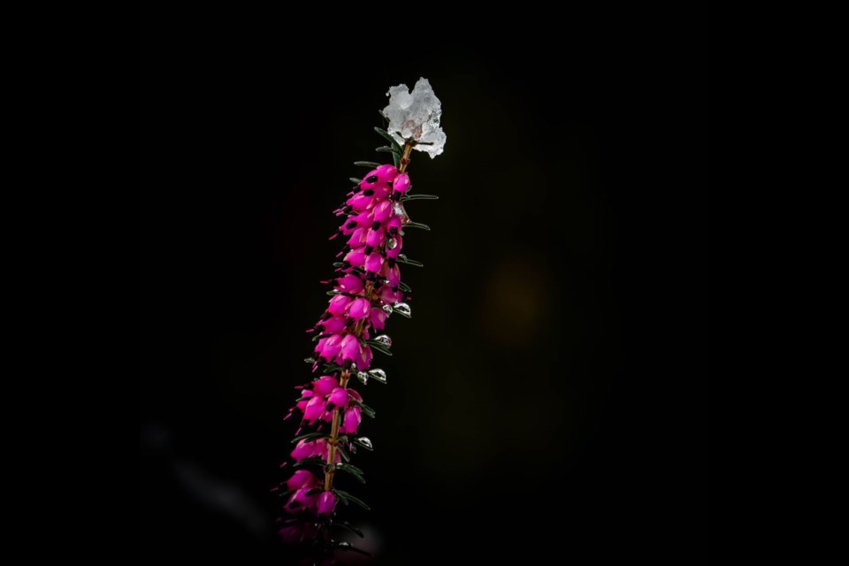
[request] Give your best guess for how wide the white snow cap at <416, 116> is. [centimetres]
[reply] 1.2
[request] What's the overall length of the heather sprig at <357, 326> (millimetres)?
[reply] 97
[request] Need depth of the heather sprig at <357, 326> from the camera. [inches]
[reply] 5.5
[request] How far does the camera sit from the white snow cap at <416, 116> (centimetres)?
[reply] 13.9
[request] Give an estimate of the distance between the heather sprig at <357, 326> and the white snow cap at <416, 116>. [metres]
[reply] 0.044
